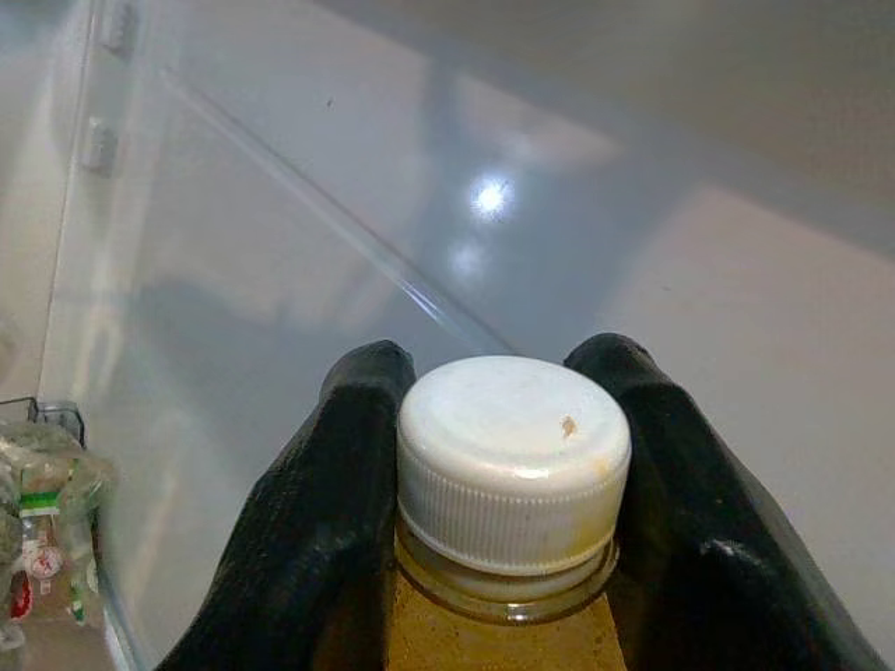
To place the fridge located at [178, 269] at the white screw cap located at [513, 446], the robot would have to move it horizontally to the right in the image.
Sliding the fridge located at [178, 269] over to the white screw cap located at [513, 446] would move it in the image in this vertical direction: down.
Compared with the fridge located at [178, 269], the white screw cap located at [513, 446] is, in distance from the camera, closer.
